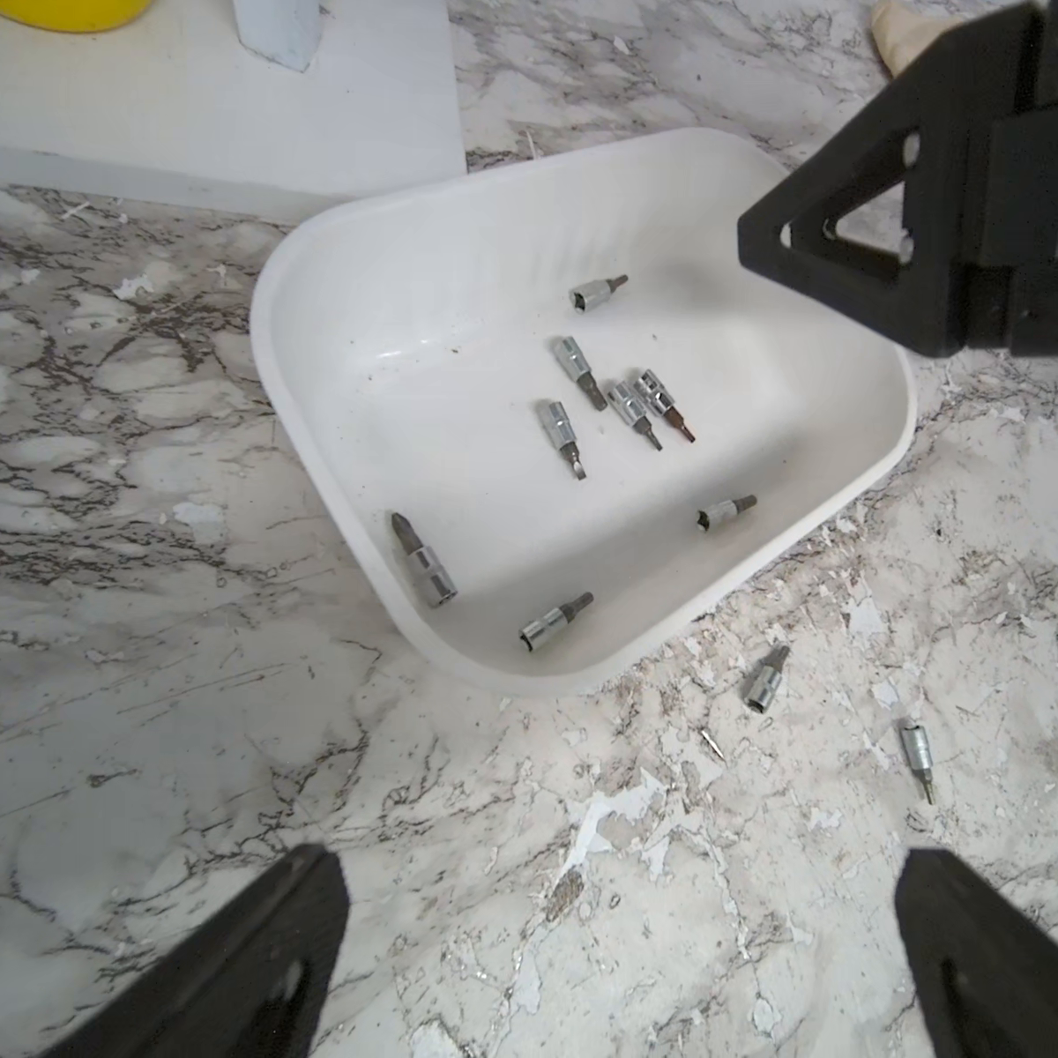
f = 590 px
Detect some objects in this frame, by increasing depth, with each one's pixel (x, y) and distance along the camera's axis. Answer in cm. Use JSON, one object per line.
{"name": "silver screwdriver bit socket", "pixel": [432, 580], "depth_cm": 21.9}
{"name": "white plastic tray", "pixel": [525, 540], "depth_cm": 24.7}
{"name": "silver screwdriver bit socket", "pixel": [555, 422], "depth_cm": 25.7}
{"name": "silver screwdriver bit socket", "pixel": [769, 679], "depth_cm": 27.4}
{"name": "silver screwdriver bit socket", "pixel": [566, 351], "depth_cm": 27.5}
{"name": "silver screwdriver bit socket", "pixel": [629, 404], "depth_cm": 28.0}
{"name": "silver screwdriver bit socket", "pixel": [914, 739], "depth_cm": 28.4}

